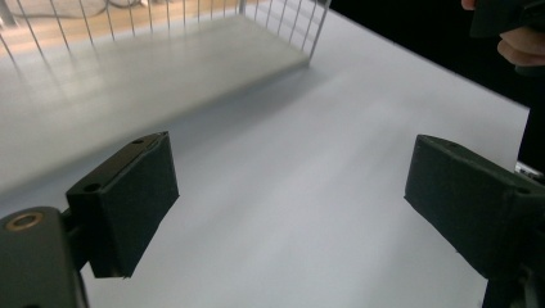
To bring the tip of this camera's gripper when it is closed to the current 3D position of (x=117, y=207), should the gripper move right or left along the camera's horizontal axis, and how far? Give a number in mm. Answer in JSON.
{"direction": "left", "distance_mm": 49}

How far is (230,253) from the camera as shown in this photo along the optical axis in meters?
0.211

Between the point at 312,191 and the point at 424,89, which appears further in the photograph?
the point at 424,89

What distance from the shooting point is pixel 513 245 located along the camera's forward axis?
0.215ft

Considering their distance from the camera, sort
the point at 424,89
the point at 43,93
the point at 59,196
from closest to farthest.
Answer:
the point at 59,196 < the point at 43,93 < the point at 424,89

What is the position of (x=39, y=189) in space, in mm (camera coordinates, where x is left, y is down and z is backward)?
(179, 27, -211)

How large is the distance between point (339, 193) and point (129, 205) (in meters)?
0.226

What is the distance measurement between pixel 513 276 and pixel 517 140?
0.454 metres

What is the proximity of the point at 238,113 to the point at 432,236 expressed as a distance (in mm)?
234

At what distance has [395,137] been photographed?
34.9cm

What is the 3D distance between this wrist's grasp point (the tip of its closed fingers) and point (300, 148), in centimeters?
19.3

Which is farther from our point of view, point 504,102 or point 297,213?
point 504,102

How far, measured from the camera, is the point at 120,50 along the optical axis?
1.080ft

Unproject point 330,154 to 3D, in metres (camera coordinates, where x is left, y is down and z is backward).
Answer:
(-0.064, 0.000, -0.306)

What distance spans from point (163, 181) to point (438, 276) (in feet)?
0.804

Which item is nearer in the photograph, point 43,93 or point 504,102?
point 43,93

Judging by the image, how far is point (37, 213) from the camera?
0.207 ft

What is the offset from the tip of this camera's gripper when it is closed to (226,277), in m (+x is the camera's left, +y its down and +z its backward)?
(0.042, 0.086, -0.087)

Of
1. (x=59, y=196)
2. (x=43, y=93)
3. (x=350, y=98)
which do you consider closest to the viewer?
(x=59, y=196)

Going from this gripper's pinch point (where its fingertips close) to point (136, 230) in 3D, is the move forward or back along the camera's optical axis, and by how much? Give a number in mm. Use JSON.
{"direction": "back", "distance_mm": 35}

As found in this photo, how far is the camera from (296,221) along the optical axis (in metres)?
0.241

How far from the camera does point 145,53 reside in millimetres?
337

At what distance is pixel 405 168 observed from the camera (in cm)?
31.7

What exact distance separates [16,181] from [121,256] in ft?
0.652

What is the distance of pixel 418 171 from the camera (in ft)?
0.306

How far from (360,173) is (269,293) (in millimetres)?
157

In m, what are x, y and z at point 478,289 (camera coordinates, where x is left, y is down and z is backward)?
(-0.174, 0.114, -0.233)
